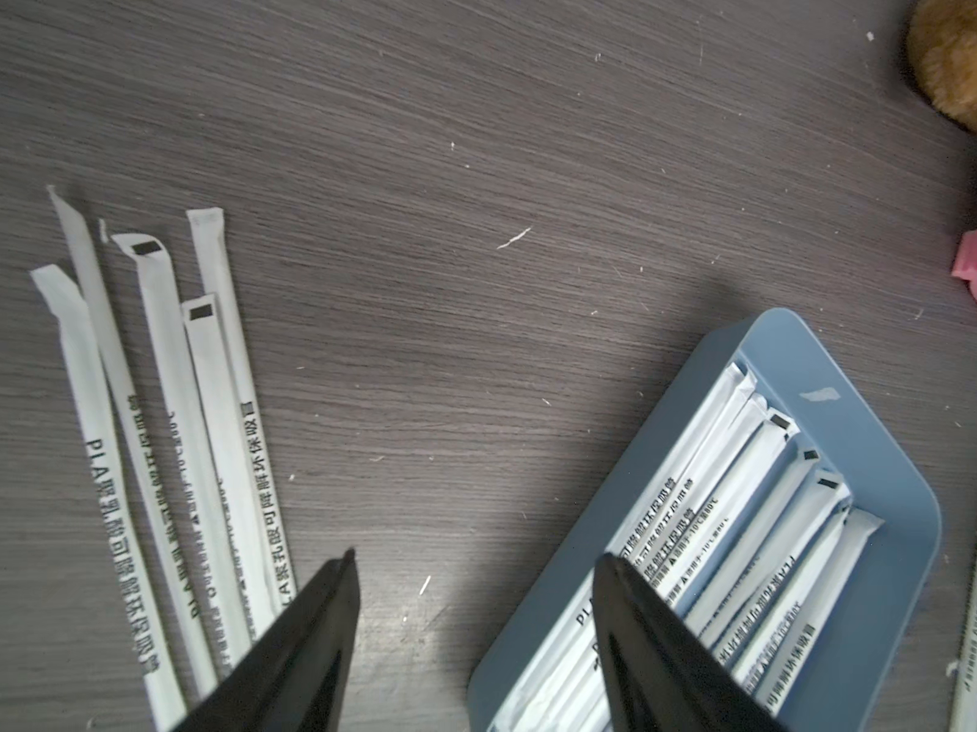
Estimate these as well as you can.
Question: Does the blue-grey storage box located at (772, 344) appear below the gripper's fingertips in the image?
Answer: No.

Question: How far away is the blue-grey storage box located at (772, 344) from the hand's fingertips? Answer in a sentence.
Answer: The distance separating the blue-grey storage box from the fingertips is 23cm.

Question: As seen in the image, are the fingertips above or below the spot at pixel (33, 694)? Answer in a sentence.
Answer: In the image, the fingertips are above the spot at pixel (33, 694).

